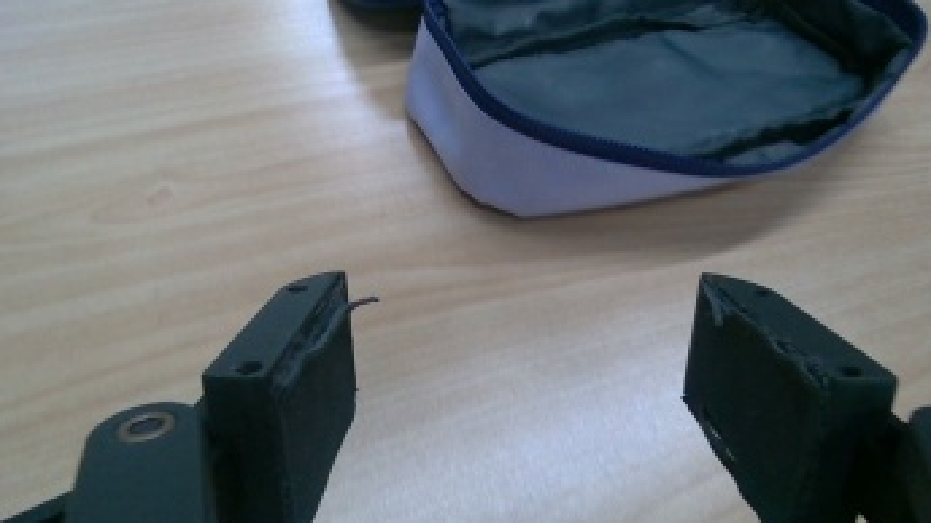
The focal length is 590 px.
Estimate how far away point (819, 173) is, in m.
0.25
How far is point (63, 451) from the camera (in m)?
0.16
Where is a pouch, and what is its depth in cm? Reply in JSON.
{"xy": [592, 103], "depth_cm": 25.2}
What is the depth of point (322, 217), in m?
0.22
